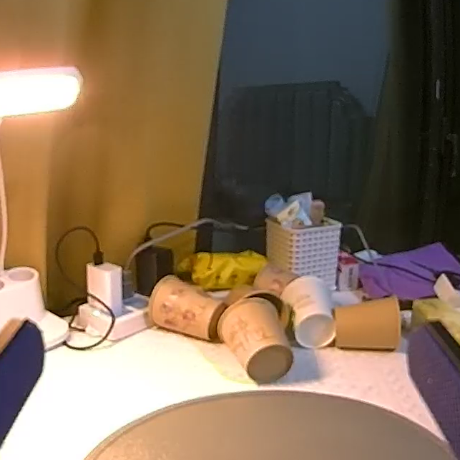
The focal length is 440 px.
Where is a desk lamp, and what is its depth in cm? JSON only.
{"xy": [8, 295], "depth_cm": 46.6}
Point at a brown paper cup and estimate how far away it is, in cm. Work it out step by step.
Location: (179, 305)
Edge pixels: (179, 332), (192, 285)
Apparent size = sqrt((192 - 179)**2 + (332 - 285)**2) = 49 px
True size ~ 6.2 cm
Distance from the camera = focal length * true size / apparent size = 440 * 6.2 / 49 = 55.7 cm
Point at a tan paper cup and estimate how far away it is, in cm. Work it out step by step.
Location: (254, 338)
Edge pixels: (233, 353), (282, 327)
Apparent size = sqrt((282 - 233)**2 + (353 - 327)**2) = 55 px
True size ~ 5.8 cm
Distance from the camera = focal length * true size / apparent size = 440 * 5.8 / 55 = 46.4 cm
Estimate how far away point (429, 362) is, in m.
0.096
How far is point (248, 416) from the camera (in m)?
0.373
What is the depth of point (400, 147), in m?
1.272
